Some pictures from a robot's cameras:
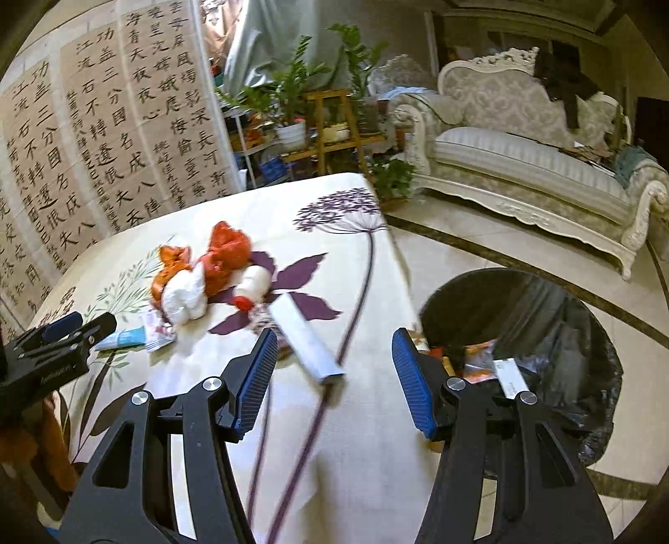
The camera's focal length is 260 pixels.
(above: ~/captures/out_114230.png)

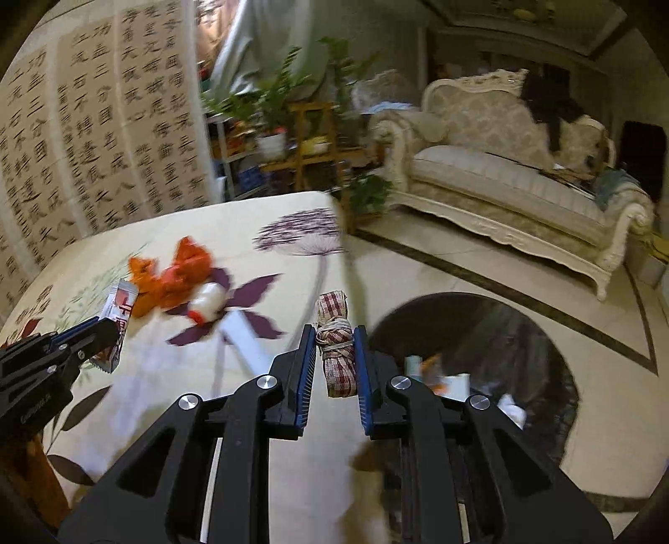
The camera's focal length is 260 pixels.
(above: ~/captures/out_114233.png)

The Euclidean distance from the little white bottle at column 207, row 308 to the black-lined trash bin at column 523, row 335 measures 38.0cm.
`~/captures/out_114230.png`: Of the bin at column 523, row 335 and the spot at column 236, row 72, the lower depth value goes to the bin at column 523, row 335.
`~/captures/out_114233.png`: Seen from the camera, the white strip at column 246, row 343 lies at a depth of 18.7cm.
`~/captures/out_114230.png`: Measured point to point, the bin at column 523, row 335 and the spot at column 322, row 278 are 28.4cm apart.
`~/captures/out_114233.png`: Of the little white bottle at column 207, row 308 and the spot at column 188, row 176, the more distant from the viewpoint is the spot at column 188, row 176.
